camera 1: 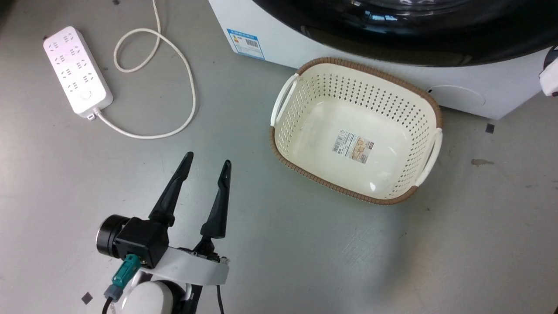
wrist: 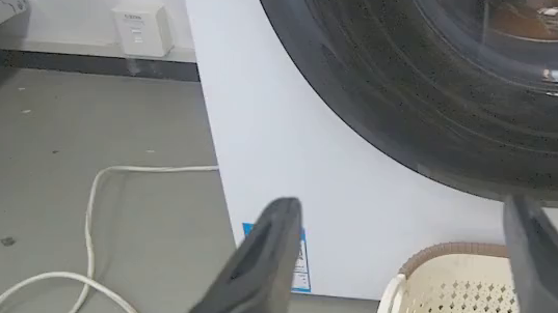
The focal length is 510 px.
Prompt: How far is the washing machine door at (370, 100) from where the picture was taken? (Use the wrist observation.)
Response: About 40.1 cm

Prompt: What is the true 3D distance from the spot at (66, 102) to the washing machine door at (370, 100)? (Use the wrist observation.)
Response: About 89.0 cm

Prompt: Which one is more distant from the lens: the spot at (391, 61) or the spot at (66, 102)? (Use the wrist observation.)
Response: The spot at (66, 102)

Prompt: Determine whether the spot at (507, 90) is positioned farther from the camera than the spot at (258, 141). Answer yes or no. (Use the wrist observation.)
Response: No

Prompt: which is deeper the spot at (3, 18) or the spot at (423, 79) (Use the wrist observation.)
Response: The spot at (3, 18)

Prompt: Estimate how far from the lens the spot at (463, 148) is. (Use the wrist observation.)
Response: About 39.9 cm

